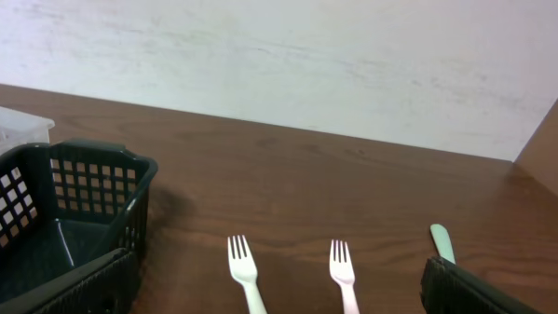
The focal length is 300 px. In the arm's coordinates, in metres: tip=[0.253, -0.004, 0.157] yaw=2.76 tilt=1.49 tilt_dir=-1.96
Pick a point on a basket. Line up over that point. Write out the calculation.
Basket: pixel (31, 127)
Spot straight below the gripper: below the image
Offset right in the image ≈ -0.249 m
Offset up in the image ≈ 0.220 m
Image right, in the arm's axes = (cos(yaw), sin(yaw)) = (cos(2.76), sin(2.76)) = (-0.928, 0.372)
Image up, in the arm's axes = (-sin(yaw), cos(yaw)) = (-0.372, -0.928)
Move = offset right * image right + offset up * image up = -0.249 * (-0.928, 0.372) + 0.220 * (-0.372, -0.928) = (0.149, -0.297) m
Target = tip + move = (0.253, -0.004) + (0.149, -0.297) = (0.402, -0.301) m
Distance to move = sqrt(0.149^2 + (-0.297)^2) = 0.332 m
Lined up to begin with (within 0.02 m)? 0.332 >= 0.02, so no
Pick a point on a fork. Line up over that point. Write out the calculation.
Fork: pixel (241, 265)
Spot straight below the gripper: below the image
Offset right in the image ≈ -0.020 m
Offset up in the image ≈ 0.152 m
Image right, in the arm's axes = (cos(yaw), sin(yaw)) = (cos(2.76), sin(2.76)) = (-0.928, 0.372)
Image up, in the arm's axes = (-sin(yaw), cos(yaw)) = (-0.372, -0.928)
Move = offset right * image right + offset up * image up = -0.020 * (-0.928, 0.372) + 0.152 * (-0.372, -0.928) = (-0.038, -0.148) m
Target = tip + move = (0.253, -0.004) + (-0.038, -0.148) = (0.215, -0.152) m
Distance to move = sqrt((-0.038)^2 + (-0.148)^2) = 0.153 m
Lined up to begin with (within 0.02 m)? 0.153 >= 0.02, so no
